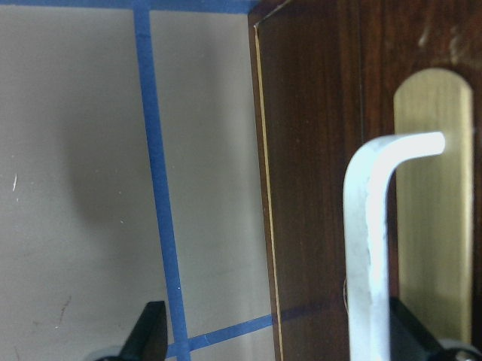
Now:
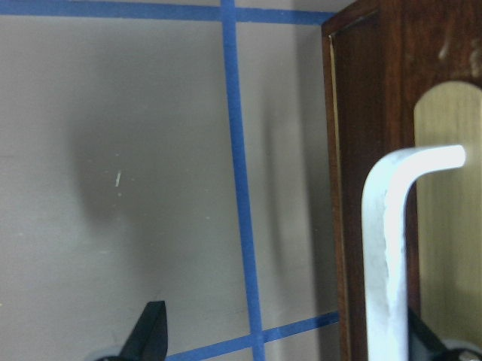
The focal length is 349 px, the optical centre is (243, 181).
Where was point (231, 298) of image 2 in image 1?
hidden
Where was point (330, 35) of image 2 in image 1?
[255, 25]
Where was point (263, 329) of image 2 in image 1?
[188, 336]
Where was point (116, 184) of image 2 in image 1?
[13, 189]
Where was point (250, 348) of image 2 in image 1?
[175, 357]
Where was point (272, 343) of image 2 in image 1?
[199, 351]
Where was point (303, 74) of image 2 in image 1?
[227, 67]
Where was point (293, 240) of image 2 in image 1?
[220, 243]
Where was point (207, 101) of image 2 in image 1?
[118, 96]
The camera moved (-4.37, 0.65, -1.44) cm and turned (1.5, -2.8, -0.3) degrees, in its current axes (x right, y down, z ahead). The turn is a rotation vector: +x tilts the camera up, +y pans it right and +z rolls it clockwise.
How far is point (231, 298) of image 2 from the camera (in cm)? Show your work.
Match in image 1: hidden, so can't triangulate
Depth by eye ≈ 26.1 cm
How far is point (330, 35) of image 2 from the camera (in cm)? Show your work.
Match in image 1: (255, 25)
Lens distortion: small
Corrected for the turn = (255, 25) rotated by (-1.5, 2.8, 0.3) degrees = (273, 36)
Disparity in x = 273 − 330 = -57 px
Pixels from centre = 273 − 243 = 30 px
Depth = (focal length × move right − pixels from centre × move ahead) ÷ disparity = (349 × (-4.37) − 30 × (-1.44)) ÷ (-57) = (-1525.13 − (-43.2)) ÷ (-57) = -1481.93 ÷ (-57) = 26.0 cm
